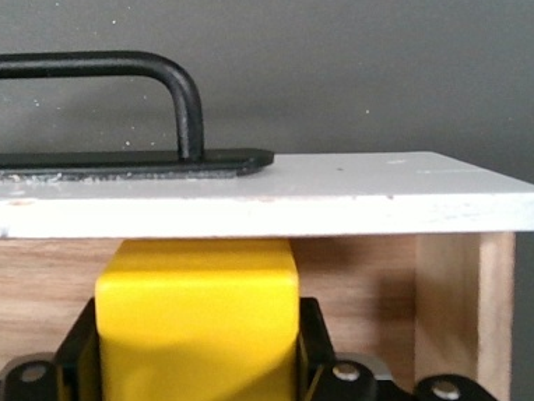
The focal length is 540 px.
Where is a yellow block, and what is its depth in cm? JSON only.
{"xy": [197, 315], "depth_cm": 12.6}
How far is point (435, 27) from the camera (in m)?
0.298
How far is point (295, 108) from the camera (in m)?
0.302
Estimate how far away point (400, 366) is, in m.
0.193
